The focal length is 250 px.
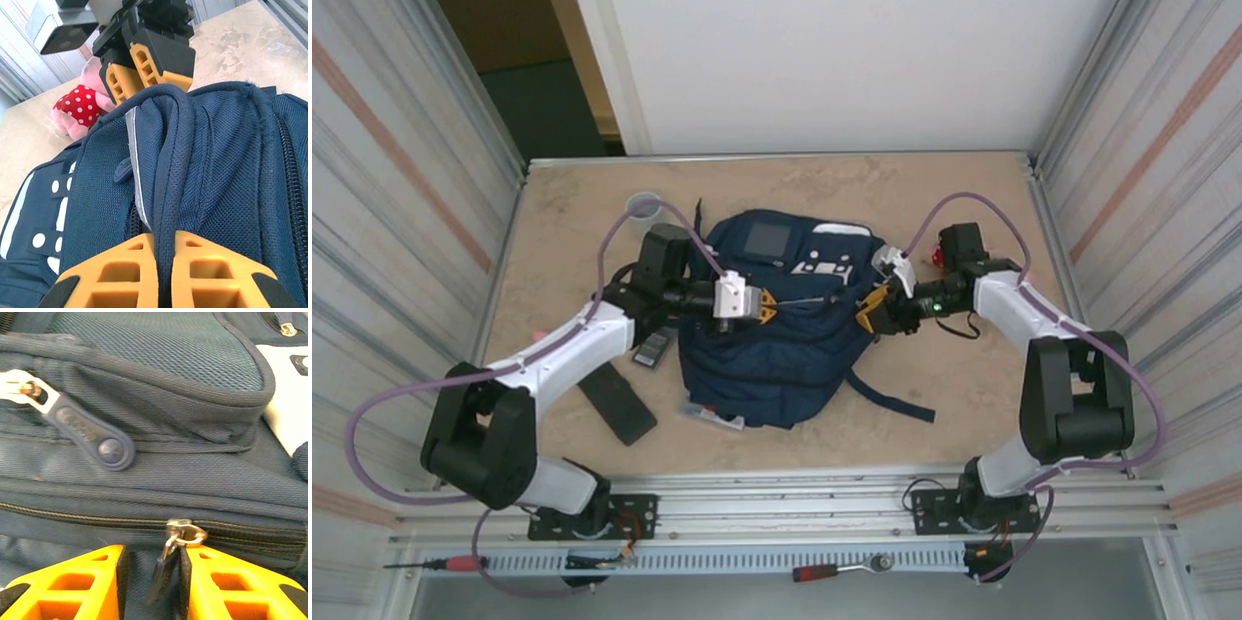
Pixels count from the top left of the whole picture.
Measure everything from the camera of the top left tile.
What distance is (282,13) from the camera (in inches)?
18.92

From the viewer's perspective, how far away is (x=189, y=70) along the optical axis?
0.704 ft

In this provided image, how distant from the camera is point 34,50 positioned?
0.67 m

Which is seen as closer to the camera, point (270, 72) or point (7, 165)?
point (270, 72)

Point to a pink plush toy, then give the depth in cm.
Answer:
[80, 108], 45.2 cm

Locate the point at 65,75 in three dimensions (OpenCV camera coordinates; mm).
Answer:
(-256, -227, 730)

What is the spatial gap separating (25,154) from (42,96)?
213 mm

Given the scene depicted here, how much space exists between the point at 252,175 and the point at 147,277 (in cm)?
5.5

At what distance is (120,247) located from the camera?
79 mm

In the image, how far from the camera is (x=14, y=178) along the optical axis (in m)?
0.50

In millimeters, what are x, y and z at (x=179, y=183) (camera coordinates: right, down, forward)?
(8, 10, 83)

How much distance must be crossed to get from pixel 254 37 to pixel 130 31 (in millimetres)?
349

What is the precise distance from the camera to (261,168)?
0.309 ft

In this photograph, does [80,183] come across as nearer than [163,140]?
No

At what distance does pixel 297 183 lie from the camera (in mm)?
92

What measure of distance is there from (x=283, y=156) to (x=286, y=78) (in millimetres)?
323

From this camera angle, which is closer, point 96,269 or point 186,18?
point 96,269

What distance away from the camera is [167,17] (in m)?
0.21
